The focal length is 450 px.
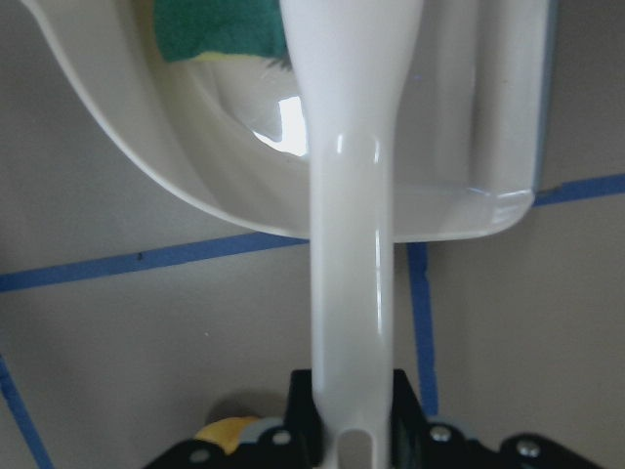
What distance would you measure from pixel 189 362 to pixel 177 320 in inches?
1.07

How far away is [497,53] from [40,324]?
270 millimetres

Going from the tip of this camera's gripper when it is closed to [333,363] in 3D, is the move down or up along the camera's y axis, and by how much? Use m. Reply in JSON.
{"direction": "up", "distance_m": 0.024}

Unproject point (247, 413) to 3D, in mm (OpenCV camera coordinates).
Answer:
(-42, 108, 266)

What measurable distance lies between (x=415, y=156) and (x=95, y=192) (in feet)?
0.517

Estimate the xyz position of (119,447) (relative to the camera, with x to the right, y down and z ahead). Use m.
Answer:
(-0.123, 0.134, 0.279)

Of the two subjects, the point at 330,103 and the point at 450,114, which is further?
the point at 450,114

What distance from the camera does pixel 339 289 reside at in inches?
4.81

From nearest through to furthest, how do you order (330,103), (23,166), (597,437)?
(330,103) → (23,166) → (597,437)

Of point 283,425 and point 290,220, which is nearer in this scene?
point 283,425

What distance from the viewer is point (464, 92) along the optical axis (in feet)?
0.661

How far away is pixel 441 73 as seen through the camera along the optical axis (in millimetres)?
199

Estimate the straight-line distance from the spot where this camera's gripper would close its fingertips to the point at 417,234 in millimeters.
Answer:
92

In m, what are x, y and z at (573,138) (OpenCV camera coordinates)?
(0.118, -0.043, 0.208)

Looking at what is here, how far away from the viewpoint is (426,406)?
0.863 ft

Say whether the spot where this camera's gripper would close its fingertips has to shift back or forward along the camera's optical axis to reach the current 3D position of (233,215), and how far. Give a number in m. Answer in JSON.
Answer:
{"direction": "forward", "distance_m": 0.029}

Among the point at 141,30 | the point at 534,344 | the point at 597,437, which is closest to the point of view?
the point at 141,30

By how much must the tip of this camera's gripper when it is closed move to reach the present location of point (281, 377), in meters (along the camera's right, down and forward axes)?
(-0.032, 0.023, 0.097)

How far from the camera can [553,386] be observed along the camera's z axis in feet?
0.845

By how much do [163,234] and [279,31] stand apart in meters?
0.116

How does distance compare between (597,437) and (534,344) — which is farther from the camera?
(597,437)

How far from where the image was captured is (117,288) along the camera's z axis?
0.240 meters

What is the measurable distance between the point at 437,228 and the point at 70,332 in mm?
205

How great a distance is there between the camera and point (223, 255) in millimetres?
232

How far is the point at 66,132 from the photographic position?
21.3 centimetres

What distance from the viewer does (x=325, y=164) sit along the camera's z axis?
11.9 centimetres

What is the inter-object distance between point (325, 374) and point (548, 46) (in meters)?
0.168
